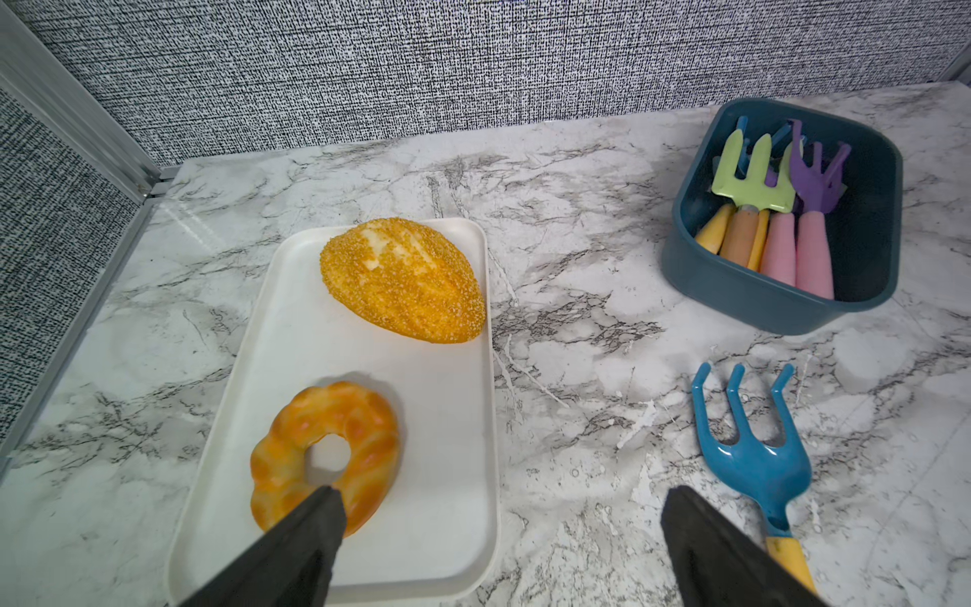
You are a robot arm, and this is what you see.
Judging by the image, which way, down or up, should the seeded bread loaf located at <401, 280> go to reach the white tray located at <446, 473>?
Down
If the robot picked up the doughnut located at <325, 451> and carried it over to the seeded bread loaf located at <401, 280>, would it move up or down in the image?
Up
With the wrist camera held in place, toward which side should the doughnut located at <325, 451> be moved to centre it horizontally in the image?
Right
